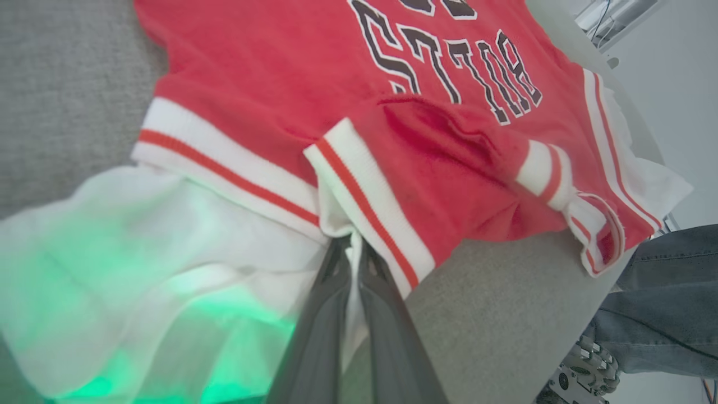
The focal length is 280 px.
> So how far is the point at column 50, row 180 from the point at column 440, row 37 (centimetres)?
About 19.5 cm
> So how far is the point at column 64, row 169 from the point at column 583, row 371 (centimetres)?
About 68.9 cm
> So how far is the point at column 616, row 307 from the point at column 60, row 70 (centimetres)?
About 81.3 cm
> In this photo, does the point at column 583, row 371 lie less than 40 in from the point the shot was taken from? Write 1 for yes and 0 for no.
1
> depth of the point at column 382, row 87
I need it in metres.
About 0.132 m
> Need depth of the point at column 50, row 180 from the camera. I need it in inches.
About 2.8 in
